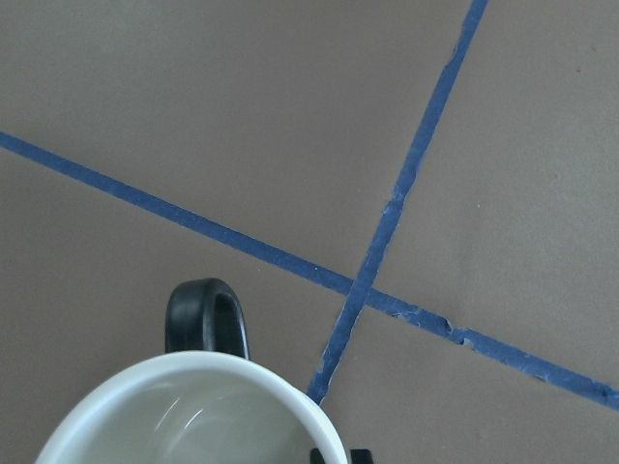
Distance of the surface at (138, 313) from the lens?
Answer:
About 0.250 metres.
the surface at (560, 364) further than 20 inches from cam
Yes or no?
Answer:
No.
